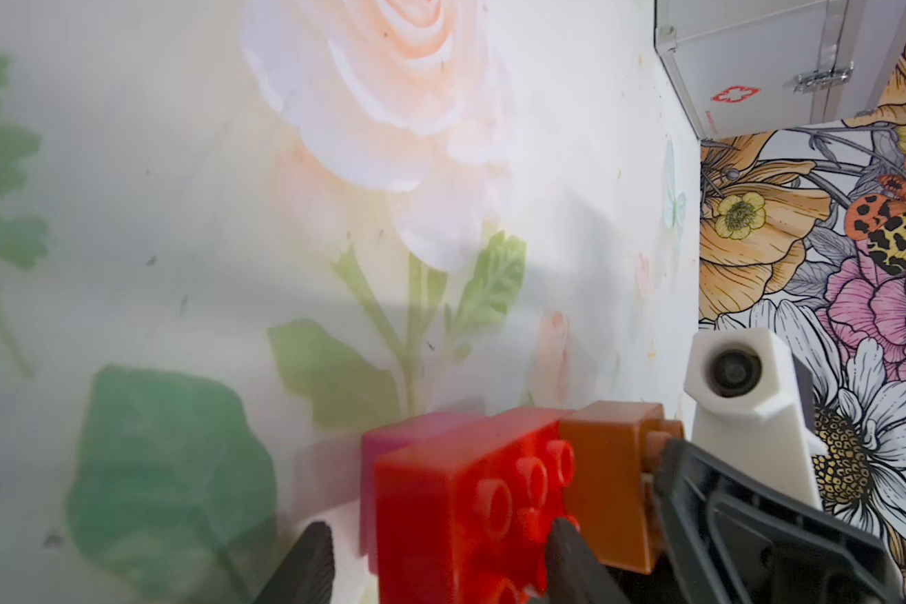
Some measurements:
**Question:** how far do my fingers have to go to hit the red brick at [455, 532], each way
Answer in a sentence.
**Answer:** My fingers reach the red brick at [455, 532] once I move 2 mm to the right, 16 mm up and 8 mm back.

